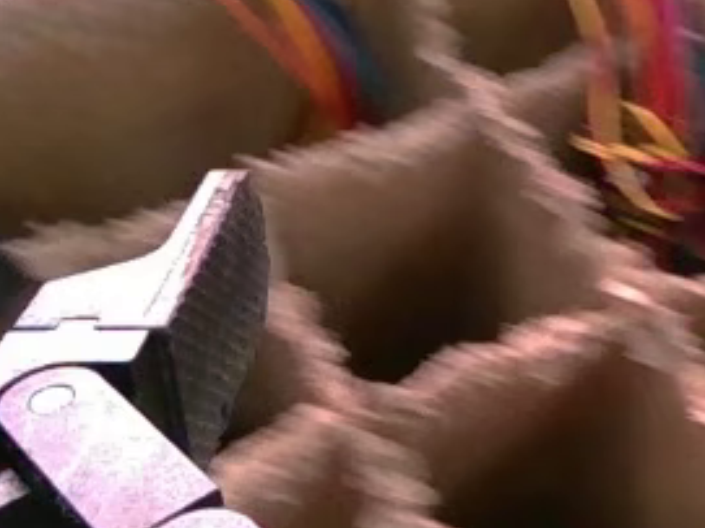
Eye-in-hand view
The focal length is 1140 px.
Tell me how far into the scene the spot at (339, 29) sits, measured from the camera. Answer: About 38.3 cm
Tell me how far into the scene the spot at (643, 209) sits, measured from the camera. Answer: About 37.9 cm
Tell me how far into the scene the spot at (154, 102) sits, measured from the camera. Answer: About 41.3 cm
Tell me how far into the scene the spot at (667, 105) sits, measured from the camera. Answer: About 37.3 cm
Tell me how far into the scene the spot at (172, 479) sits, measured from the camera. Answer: About 9.5 cm
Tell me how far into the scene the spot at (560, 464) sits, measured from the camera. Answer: About 38.7 cm
